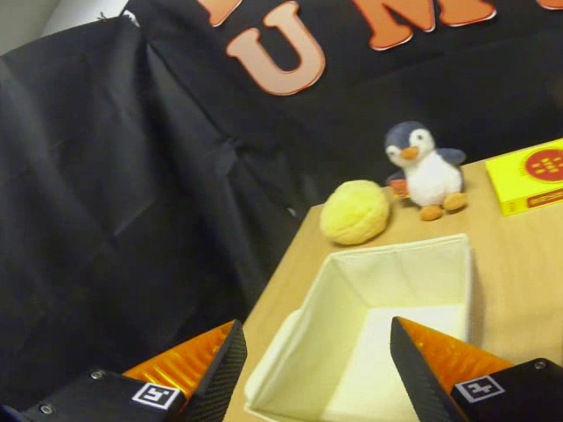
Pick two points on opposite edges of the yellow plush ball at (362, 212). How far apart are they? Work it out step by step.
Physical size ≈ 15.9 cm
Edges: (320, 212), (391, 212)
Size in pixels = 391 − 320 = 71 px
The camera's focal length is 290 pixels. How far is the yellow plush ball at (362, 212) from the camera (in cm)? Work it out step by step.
Distance from the camera = focal length × physical size / size in pixels = 290 × 15.9 / 71 = 64.9 cm
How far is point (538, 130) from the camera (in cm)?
57.4
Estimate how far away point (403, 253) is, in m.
0.33
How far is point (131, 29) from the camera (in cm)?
80.2
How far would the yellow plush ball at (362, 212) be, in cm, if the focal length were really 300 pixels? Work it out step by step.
Distance from the camera = focal length × physical size / size in pixels = 300 × 15.9 / 71 = 67.2 cm
